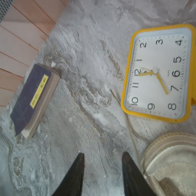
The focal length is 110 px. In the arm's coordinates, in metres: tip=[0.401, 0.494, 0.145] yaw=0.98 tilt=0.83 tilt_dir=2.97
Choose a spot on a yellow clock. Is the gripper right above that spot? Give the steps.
Yellow clock: at (159, 73)
Going straight down, the gripper lands at: (131, 143)
Error right in the picture ~ 0.058 m
Error up in the picture ~ 0.107 m
Picture right, in the arm's axes = (cos(yaw), sin(yaw)) = (cos(0.98), sin(0.98)) = (0.557, 0.830)
Picture up, in the arm's axes = (-sin(yaw), cos(yaw)) = (-0.830, 0.557)
Move = error right * picture right + error up * picture up = 0.058 * (0.557, 0.830) + 0.107 * (-0.830, 0.557) = (-0.057, 0.108) m
Goal = tip + move = (0.401, 0.494) + (-0.057, 0.108) = (0.344, 0.602) m
Distance to move = sqrt((-0.057)**2 + 0.108**2) = 0.122 m
Lined up (within 0.02 m)? 0.122 >= 0.02, so no
